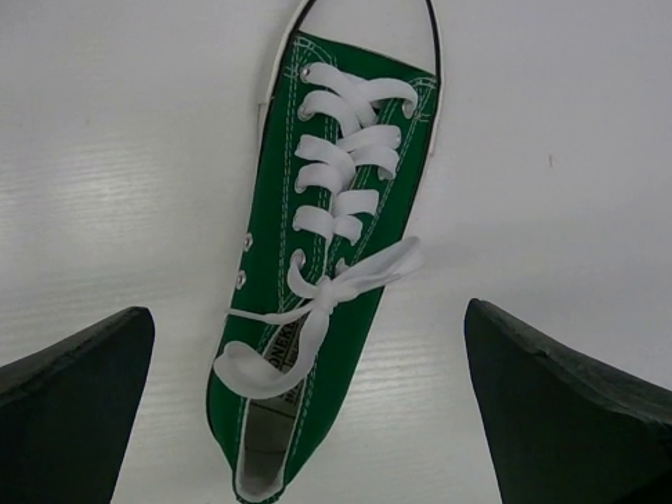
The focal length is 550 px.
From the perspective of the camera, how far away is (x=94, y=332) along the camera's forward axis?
0.391 ft

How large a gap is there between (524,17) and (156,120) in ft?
0.700

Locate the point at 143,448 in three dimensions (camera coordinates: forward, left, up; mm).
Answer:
(282, 101, -102)

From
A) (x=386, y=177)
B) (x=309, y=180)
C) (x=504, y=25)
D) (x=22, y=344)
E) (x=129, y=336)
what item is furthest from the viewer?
(x=504, y=25)

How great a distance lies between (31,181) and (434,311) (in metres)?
0.222

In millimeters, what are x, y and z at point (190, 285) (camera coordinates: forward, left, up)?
(283, 76, -17)

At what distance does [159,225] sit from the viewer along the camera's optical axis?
27.9 cm

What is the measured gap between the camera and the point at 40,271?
270 mm

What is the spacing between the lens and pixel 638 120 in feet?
1.071

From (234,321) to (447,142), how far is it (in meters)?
0.154

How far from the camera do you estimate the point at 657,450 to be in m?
0.064

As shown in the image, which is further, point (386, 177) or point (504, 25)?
point (504, 25)

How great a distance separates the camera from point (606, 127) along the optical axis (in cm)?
32.3

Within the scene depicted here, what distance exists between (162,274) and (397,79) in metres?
0.152

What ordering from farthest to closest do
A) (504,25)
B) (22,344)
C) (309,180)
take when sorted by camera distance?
1. (504,25)
2. (22,344)
3. (309,180)

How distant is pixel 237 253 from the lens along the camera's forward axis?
0.287 metres

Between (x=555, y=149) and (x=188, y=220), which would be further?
(x=555, y=149)

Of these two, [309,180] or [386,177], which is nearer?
[309,180]

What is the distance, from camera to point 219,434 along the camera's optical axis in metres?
0.246

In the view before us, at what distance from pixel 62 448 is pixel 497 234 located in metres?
0.261

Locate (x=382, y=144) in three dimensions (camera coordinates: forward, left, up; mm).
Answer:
(241, -20, 48)

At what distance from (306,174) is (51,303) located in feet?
0.495

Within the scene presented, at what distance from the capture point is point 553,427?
9.4cm
